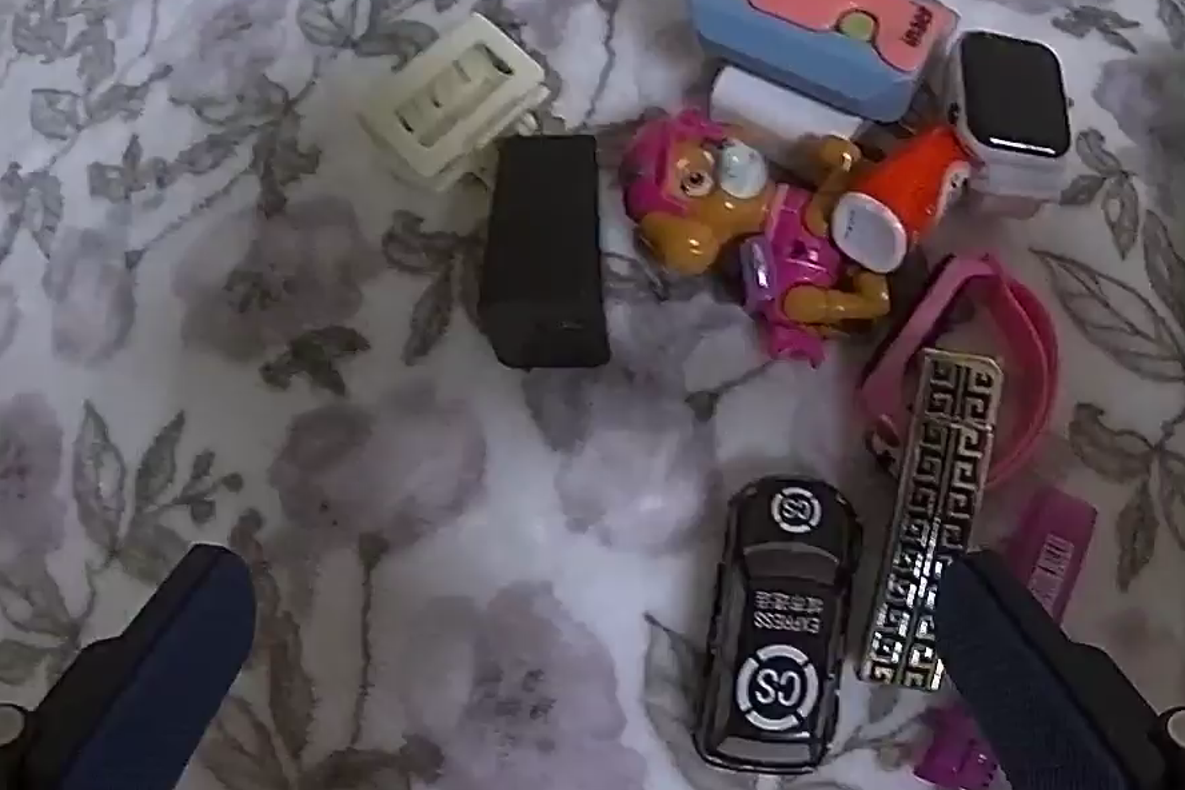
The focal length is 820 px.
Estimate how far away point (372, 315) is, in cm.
24.2
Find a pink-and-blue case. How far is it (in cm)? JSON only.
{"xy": [821, 20], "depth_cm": 20.5}
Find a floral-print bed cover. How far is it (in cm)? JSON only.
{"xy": [66, 226], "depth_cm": 28.2}
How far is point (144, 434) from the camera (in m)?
0.239
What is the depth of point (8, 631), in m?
0.218
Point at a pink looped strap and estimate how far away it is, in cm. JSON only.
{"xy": [988, 334], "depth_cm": 21.0}
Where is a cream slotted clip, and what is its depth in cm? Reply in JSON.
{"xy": [446, 99], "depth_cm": 24.0}
